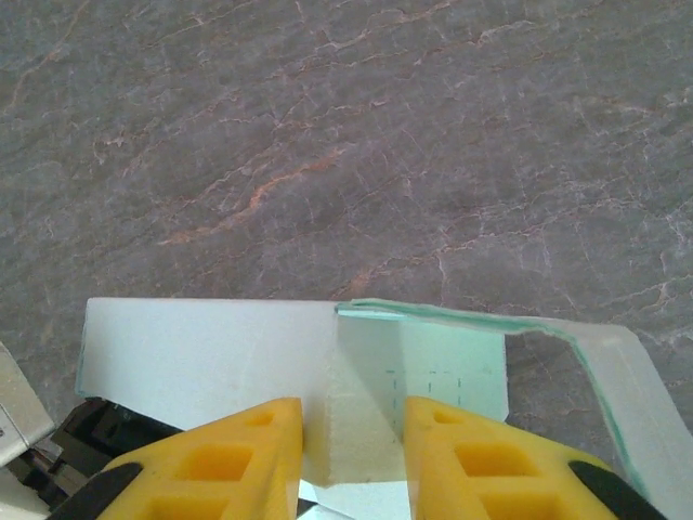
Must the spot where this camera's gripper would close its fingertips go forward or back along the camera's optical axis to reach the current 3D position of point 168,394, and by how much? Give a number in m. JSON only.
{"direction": "forward", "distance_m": 0.042}

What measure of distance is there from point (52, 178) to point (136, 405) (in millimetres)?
378

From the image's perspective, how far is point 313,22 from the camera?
0.36m

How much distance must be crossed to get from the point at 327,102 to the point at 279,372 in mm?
287

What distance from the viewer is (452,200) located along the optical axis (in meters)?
0.31

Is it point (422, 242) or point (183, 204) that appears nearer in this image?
point (422, 242)

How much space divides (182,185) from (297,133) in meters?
0.12

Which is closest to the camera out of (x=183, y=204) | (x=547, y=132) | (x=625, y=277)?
(x=625, y=277)

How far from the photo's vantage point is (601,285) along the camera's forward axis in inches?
10.69

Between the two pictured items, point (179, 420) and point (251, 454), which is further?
point (179, 420)

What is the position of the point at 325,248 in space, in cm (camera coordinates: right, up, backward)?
(-2.0, 0.6, -32.8)

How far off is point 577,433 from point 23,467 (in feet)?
0.97

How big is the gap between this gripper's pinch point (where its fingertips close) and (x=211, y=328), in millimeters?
55

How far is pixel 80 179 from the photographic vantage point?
41.0 cm

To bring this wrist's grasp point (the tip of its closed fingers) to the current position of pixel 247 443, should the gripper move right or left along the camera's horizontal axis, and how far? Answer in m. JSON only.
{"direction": "left", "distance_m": 0.018}

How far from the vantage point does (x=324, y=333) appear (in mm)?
98

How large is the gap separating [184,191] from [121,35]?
192 mm

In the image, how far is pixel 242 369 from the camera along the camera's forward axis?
4.50 inches

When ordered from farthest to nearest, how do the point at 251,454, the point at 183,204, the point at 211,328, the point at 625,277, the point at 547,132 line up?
the point at 183,204
the point at 547,132
the point at 625,277
the point at 211,328
the point at 251,454

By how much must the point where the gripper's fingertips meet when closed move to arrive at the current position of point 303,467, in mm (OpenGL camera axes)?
(-11, -12, 0)

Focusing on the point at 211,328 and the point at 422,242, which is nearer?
the point at 211,328

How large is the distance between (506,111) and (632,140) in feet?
0.28

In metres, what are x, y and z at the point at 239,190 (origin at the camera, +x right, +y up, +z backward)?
(-0.094, 0.056, -0.357)

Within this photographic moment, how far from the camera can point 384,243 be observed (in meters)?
0.32

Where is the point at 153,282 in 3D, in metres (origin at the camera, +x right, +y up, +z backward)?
(-0.173, -0.022, -0.369)

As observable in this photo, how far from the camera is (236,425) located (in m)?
0.08

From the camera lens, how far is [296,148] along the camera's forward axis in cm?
34.8
